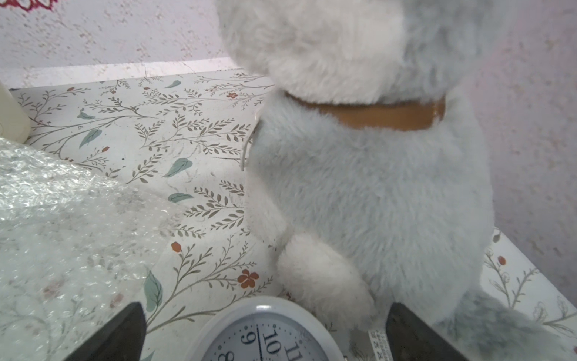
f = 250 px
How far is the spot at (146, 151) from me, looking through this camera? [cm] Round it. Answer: 26cm
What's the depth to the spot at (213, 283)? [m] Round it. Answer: 0.18m
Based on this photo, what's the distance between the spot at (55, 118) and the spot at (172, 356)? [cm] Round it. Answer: 31cm
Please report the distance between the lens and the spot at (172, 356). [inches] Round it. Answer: 6in
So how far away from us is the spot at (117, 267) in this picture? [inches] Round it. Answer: 7in
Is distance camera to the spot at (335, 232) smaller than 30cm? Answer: yes
